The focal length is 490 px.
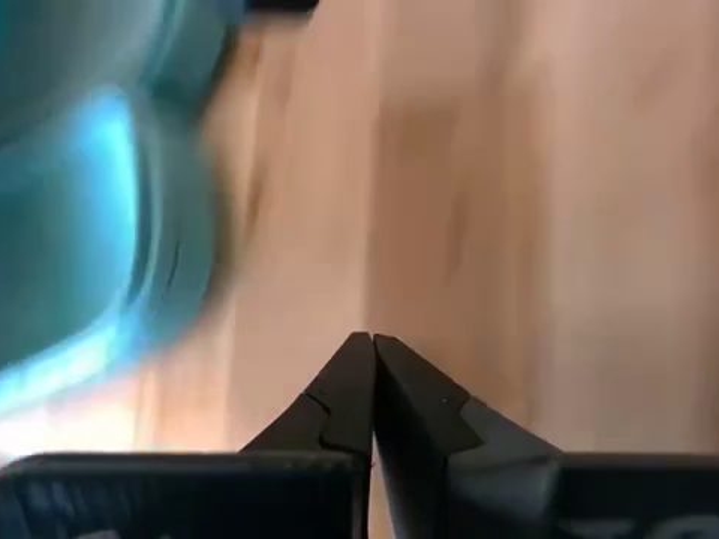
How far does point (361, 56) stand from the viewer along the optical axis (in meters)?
0.139

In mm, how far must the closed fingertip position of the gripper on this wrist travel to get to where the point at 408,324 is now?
15

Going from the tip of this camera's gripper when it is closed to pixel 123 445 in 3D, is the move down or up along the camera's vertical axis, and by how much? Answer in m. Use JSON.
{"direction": "down", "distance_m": 0.039}

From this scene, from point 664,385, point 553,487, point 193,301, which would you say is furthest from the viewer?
point 193,301

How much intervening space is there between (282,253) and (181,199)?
0.034 metres

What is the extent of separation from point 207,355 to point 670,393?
0.386ft

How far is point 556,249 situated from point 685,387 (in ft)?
0.117

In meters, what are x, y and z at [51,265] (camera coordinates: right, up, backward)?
(-0.107, 0.001, -0.162)

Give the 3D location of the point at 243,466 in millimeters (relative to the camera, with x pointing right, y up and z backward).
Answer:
(-8, -14, -33)

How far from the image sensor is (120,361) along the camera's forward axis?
14.8 cm

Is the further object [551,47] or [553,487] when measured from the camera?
[551,47]

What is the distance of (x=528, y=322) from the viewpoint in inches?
4.26

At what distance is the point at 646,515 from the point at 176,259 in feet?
0.420

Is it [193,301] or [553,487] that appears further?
[193,301]

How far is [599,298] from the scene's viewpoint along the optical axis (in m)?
0.103

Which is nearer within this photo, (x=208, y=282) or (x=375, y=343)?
(x=375, y=343)

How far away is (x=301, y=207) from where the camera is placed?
0.456ft

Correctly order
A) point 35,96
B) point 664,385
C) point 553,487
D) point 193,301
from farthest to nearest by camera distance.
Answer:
point 35,96, point 193,301, point 664,385, point 553,487

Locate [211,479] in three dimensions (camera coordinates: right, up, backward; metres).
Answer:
(-0.010, -0.015, -0.033)

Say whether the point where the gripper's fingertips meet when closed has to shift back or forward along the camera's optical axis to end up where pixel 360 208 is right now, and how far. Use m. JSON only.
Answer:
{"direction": "forward", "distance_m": 0.022}

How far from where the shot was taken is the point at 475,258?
116 mm

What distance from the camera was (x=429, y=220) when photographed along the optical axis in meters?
0.123

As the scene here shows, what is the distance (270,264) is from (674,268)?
9.8 cm

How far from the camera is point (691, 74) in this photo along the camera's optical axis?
104 millimetres

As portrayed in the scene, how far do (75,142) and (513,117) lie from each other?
14.0cm

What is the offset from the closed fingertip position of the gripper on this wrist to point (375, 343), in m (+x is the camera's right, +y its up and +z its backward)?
(-0.001, 0.005, 0.011)

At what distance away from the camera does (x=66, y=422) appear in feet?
0.559
